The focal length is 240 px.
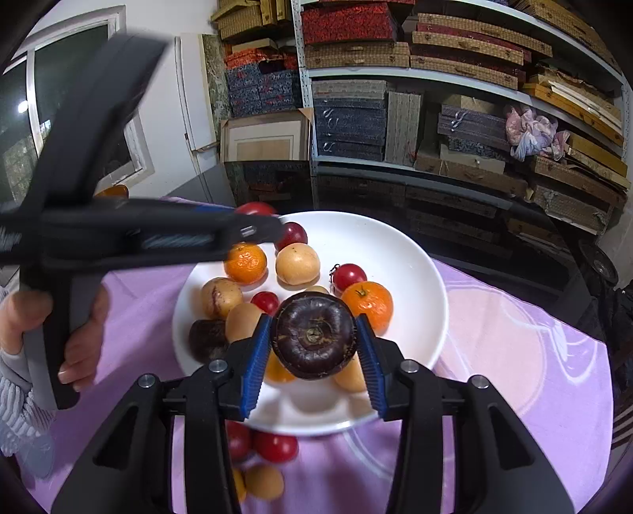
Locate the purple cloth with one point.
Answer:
(514, 376)

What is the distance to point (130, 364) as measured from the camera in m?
0.19

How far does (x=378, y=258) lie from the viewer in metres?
0.27

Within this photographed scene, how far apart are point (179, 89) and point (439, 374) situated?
5.529 ft

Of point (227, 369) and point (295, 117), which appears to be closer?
point (227, 369)

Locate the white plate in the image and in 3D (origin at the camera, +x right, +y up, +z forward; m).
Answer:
[415, 285], at (0.102, -0.025, 0.225)

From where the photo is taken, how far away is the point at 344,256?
286 millimetres

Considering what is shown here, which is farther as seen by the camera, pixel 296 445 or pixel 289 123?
pixel 289 123

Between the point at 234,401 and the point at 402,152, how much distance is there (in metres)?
1.32

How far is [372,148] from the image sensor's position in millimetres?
1183

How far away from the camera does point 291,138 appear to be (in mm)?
1216

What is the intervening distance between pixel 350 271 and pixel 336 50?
121.2 centimetres

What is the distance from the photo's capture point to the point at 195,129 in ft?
4.14

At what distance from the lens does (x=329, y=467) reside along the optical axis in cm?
12.5

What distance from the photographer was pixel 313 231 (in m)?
0.31

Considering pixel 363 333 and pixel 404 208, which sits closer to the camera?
pixel 363 333

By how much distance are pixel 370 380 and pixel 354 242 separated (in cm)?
22.2

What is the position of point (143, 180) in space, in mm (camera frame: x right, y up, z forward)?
(-976, 461, 1108)

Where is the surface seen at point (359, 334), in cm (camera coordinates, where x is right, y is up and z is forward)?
(2.1, -3.3, 10.4)
